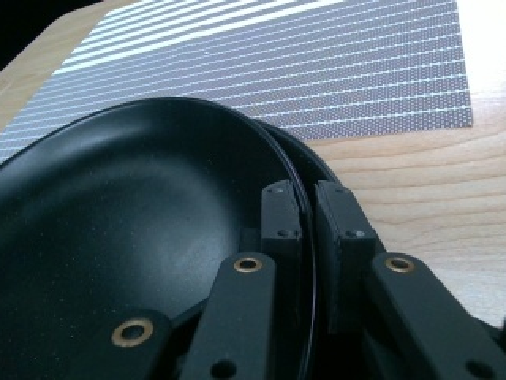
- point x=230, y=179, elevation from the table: 24 mm
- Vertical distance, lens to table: 135 mm
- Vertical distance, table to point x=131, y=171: 26 mm
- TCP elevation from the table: 45 mm
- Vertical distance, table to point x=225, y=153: 30 mm
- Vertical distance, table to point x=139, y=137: 35 mm
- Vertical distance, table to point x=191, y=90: 0 mm
